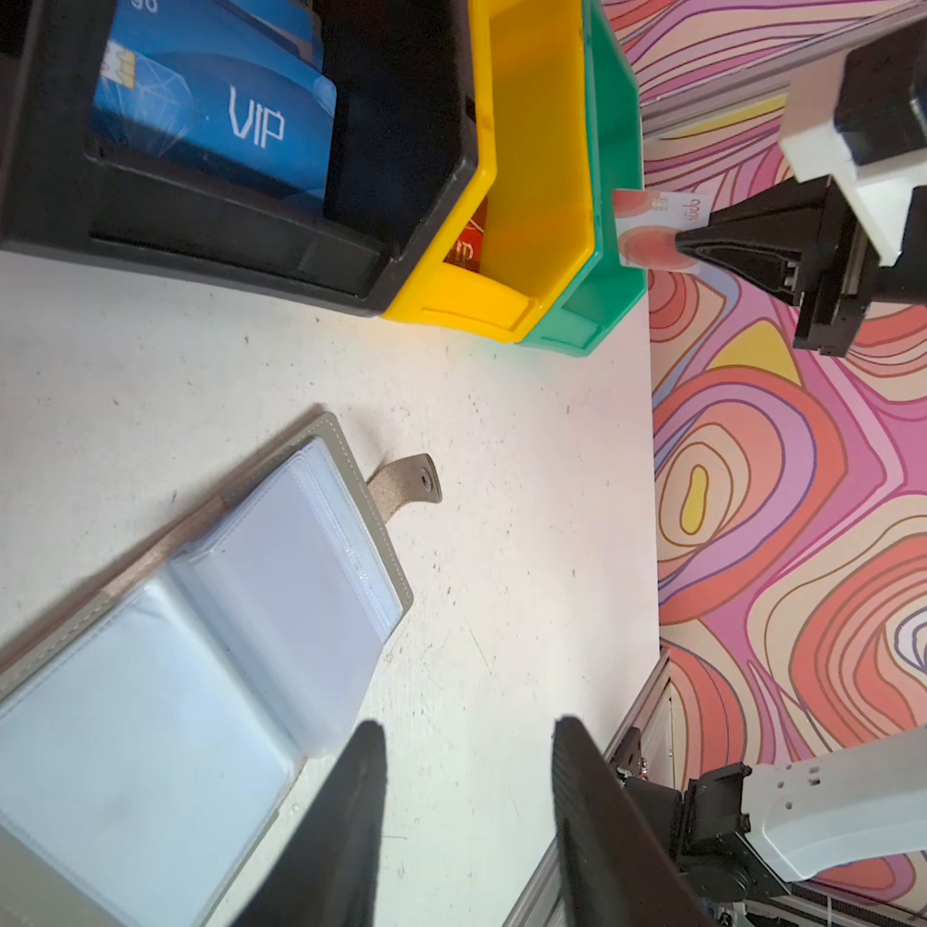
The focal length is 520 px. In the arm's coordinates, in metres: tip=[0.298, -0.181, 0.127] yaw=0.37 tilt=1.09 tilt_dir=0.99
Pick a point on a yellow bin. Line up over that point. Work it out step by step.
Yellow bin: pixel (539, 204)
Going straight down, the gripper lands at: (147, 659)
Gap right in the image ≈ 0.173 m
Gap up in the image ≈ 0.196 m
Image right, in the arm's axes = (cos(yaw), sin(yaw)) = (cos(0.37), sin(0.37)) = (0.932, 0.362)
Image up, in the arm's axes = (-sin(yaw), cos(yaw)) = (-0.362, 0.932)
Move = gap right × image right + gap up × image up = 0.173 × (0.932, 0.362) + 0.196 × (-0.362, 0.932) = (0.090, 0.245) m
New position = tip + move = (0.298, -0.181) + (0.090, 0.245) = (0.388, 0.064) m
Distance to move = √(0.090² + 0.245²) = 0.261 m
Lined up to begin with (within 0.02 m)? 0.261 ≥ 0.02, so no
